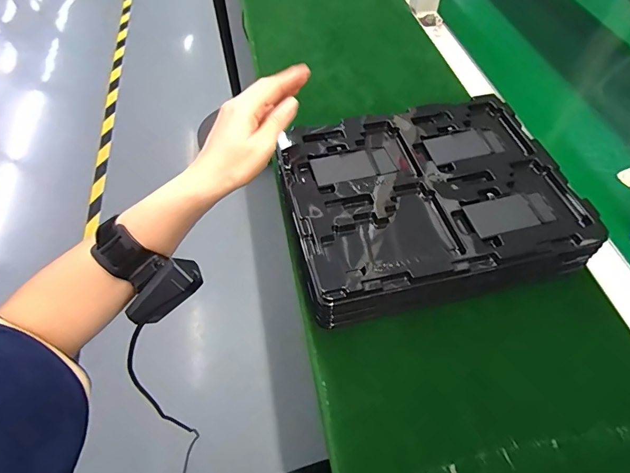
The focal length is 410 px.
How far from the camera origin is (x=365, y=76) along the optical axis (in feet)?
2.019

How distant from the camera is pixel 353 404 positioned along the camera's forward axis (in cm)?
34.4

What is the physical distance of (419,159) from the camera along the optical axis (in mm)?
427

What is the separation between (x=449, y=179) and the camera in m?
0.409

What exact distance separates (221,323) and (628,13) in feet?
3.706

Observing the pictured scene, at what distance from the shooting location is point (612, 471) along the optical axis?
12.13 inches

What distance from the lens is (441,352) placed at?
36.6 centimetres

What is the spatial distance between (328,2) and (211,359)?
855mm

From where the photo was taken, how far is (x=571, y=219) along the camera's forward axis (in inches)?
14.96

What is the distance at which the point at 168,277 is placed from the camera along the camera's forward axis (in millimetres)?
351

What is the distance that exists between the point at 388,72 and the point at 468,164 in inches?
10.77

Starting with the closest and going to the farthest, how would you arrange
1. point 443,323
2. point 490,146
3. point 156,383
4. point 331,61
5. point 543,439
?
1. point 543,439
2. point 443,323
3. point 490,146
4. point 331,61
5. point 156,383

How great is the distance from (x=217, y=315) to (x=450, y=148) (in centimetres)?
80.7

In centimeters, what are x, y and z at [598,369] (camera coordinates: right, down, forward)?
(25.2, 11.8, 35.8)

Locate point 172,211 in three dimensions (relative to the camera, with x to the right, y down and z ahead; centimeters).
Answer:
(-12.2, -2.2, 35.0)

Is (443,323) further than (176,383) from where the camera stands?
No

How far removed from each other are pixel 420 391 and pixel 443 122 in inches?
11.35

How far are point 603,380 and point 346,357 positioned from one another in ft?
0.737

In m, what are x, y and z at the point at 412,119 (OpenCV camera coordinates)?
(0.112, -0.134, 0.463)

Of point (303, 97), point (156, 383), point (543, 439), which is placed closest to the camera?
point (543, 439)

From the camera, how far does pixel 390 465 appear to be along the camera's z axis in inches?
12.35

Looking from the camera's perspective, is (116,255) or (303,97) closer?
(116,255)
